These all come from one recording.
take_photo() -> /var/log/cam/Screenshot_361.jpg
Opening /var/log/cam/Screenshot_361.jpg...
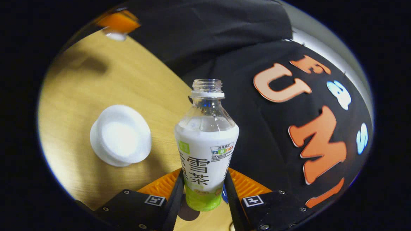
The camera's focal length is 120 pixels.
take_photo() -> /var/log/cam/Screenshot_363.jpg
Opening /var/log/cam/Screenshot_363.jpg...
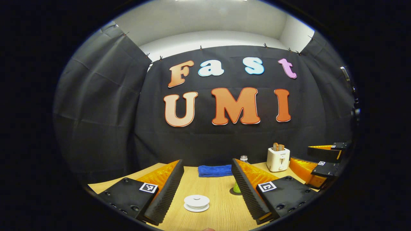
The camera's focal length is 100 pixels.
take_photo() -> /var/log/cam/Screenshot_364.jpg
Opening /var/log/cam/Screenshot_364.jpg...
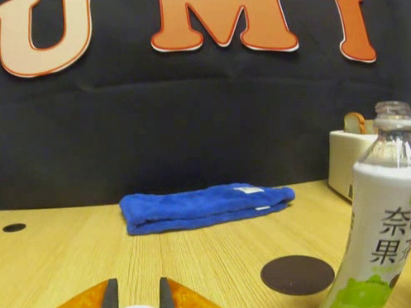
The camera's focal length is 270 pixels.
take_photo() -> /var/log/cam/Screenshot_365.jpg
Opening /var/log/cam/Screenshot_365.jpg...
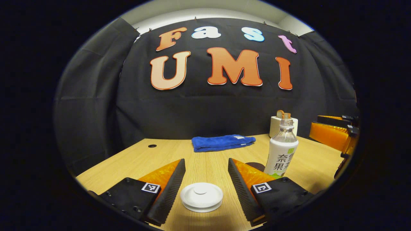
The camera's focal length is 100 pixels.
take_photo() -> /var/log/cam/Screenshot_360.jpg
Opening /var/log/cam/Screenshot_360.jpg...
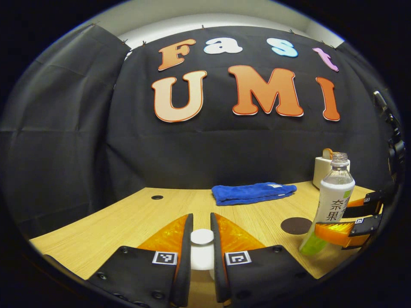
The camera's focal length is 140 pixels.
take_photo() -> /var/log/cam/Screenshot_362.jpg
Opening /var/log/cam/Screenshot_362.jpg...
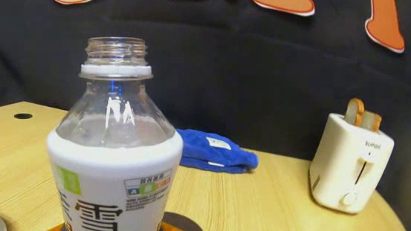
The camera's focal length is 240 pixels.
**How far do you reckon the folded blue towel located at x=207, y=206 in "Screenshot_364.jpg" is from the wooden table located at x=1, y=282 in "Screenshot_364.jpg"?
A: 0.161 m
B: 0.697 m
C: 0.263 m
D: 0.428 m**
D

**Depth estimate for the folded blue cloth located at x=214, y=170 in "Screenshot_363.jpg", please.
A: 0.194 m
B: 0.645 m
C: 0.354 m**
B

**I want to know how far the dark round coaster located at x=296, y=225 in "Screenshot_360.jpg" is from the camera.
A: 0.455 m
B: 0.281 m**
B

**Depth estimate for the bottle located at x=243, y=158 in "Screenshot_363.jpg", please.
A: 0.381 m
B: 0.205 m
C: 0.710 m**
A

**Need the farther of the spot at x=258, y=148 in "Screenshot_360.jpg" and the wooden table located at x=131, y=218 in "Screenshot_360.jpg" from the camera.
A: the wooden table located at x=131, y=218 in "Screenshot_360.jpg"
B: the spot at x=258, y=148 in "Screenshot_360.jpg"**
B

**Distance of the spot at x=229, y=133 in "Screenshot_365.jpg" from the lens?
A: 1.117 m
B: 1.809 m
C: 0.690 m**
C

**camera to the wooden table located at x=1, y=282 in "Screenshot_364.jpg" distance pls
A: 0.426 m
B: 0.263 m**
B

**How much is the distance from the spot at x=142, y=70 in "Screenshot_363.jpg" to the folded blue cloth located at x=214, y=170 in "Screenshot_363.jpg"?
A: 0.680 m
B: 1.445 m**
B

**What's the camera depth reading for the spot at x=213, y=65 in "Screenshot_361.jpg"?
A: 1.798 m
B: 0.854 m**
B

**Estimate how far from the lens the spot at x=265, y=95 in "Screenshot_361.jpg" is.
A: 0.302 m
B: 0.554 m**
B

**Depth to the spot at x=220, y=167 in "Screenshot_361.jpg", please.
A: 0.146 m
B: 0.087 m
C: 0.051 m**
B

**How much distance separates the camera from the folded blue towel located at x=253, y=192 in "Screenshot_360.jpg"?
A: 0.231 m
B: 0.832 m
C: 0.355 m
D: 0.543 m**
D

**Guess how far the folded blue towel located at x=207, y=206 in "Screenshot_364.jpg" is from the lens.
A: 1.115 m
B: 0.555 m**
B

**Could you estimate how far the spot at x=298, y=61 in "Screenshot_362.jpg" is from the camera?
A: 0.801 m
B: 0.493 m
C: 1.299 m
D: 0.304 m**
B

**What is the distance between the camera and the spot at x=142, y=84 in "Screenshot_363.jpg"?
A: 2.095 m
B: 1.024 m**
B

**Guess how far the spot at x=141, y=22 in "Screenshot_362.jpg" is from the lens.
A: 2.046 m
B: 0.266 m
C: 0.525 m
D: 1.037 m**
C

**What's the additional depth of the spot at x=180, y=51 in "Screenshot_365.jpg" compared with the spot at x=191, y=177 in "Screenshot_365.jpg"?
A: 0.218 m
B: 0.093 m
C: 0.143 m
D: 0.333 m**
D

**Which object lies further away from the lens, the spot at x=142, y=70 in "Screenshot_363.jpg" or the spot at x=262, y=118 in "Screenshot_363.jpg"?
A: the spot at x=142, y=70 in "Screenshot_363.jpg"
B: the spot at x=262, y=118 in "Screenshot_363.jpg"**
A

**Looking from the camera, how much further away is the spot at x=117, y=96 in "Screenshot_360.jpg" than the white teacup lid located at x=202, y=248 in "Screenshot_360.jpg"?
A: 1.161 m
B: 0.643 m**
B

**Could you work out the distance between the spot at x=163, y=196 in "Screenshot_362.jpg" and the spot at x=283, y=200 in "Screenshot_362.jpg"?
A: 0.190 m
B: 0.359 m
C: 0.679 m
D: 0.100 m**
B

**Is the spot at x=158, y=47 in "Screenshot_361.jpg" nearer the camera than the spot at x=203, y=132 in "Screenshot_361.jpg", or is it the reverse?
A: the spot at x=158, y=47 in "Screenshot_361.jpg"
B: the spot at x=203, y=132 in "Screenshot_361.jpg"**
B

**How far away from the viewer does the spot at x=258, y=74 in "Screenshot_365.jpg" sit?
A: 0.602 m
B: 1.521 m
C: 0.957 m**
A

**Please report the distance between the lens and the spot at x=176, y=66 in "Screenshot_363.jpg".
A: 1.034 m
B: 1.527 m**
A

